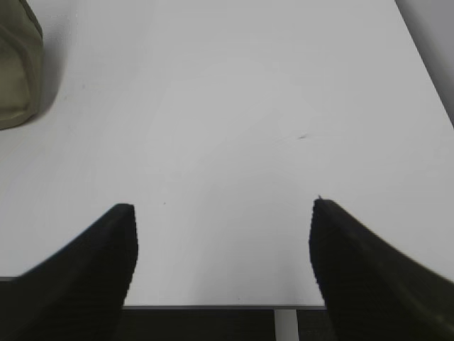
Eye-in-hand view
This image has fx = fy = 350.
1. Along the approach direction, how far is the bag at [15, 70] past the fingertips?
20.0 centimetres
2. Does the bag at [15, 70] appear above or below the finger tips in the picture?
above
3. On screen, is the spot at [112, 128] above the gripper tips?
yes
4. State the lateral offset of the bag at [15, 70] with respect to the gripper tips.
left 17.0 centimetres
